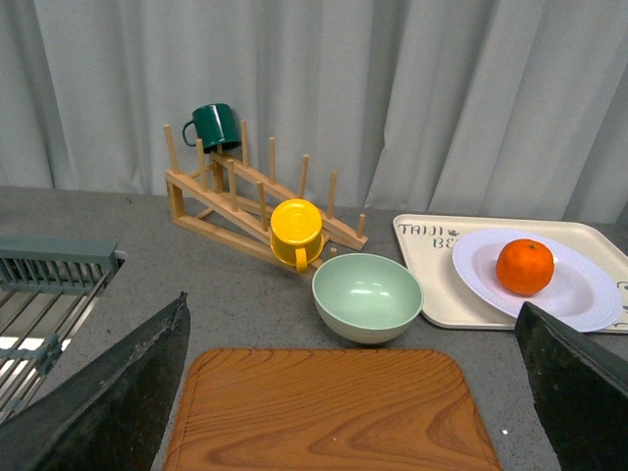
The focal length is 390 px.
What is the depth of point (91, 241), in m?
0.615
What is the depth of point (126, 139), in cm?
72.1
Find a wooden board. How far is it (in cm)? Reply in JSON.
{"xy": [334, 413], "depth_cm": 38.9}
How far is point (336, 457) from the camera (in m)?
0.353
